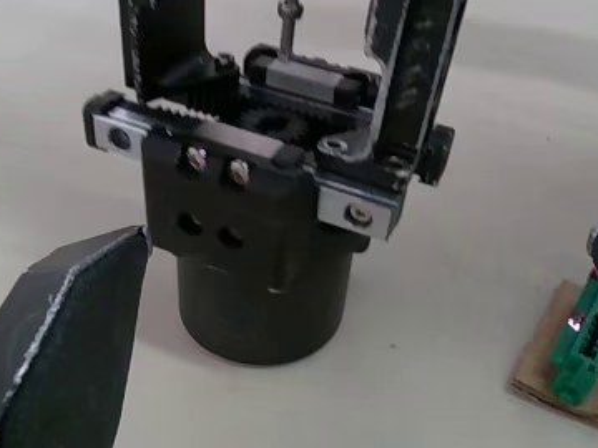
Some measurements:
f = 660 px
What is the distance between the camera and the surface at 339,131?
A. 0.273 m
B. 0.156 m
B
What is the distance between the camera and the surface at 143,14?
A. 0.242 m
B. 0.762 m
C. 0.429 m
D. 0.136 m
D
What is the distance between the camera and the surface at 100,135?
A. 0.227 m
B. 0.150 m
B
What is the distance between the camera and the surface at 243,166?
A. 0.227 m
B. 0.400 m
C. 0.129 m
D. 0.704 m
C
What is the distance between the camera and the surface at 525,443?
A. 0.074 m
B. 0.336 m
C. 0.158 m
C
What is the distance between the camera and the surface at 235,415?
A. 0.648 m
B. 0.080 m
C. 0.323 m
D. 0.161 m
D
